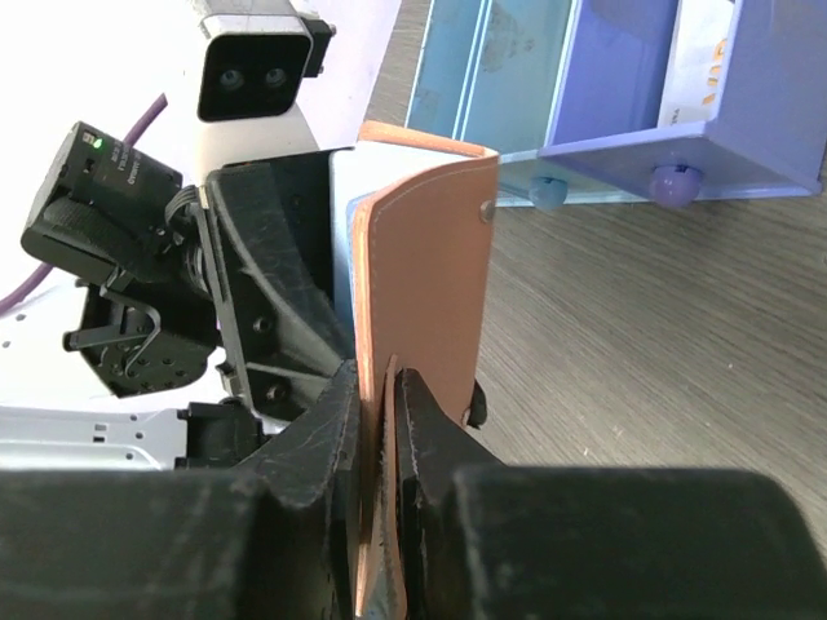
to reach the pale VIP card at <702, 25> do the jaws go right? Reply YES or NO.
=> YES.
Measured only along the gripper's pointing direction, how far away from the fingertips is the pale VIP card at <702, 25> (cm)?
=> 16.7 centimetres.
